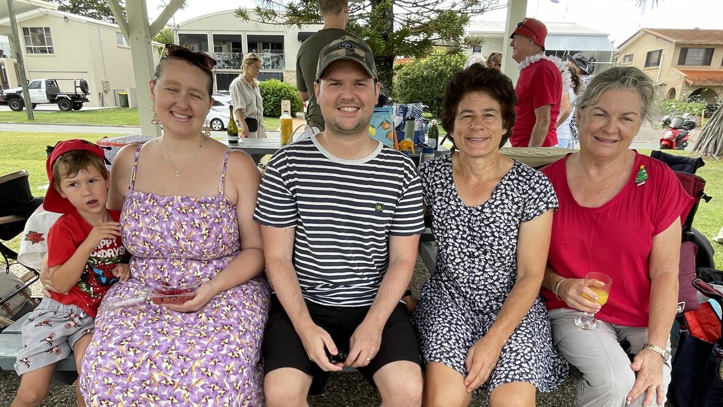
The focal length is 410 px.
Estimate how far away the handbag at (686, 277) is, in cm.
193.2
